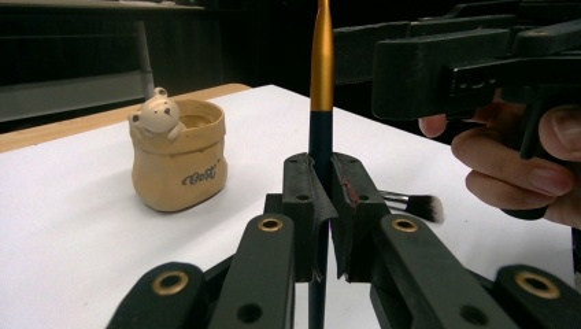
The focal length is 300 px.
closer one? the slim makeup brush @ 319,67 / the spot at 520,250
slim makeup brush @ 319,67
